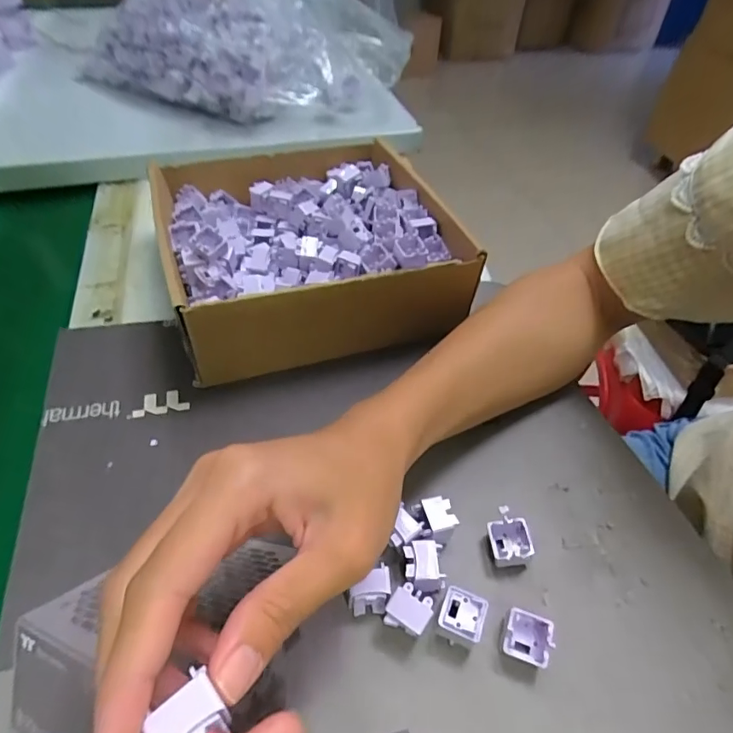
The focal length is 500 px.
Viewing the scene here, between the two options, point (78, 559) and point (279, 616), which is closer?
point (279, 616)

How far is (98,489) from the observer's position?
27.4 centimetres

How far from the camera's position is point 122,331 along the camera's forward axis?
14.53 inches

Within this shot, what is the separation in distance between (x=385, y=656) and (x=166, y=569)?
0.440 feet

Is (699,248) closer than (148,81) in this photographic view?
Yes

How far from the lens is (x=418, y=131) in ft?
1.935

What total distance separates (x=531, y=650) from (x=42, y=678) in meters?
0.218

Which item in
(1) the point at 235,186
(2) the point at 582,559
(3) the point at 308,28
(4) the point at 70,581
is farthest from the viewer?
(3) the point at 308,28

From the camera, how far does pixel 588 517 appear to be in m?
0.289

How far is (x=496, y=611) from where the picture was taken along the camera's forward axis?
0.820ft

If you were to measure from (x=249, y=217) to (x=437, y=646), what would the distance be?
0.366 m

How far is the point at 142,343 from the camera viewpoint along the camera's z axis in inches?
14.21

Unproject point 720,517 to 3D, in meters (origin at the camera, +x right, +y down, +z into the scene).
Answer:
(0.287, 0.123, 0.408)

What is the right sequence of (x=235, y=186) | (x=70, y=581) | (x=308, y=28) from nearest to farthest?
(x=70, y=581)
(x=235, y=186)
(x=308, y=28)

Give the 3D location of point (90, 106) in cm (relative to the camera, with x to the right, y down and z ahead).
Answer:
(-31.7, -29.8, 57.8)

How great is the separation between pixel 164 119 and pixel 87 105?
9.6cm

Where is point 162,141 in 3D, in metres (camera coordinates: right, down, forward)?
(-0.233, -0.257, 0.575)

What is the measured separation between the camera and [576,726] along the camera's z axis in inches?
8.61

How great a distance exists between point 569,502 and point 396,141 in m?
0.455

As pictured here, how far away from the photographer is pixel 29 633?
227 millimetres

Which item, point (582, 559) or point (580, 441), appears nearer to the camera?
point (582, 559)

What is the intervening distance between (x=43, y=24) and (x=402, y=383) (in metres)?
0.856

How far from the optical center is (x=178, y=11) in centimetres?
58.7
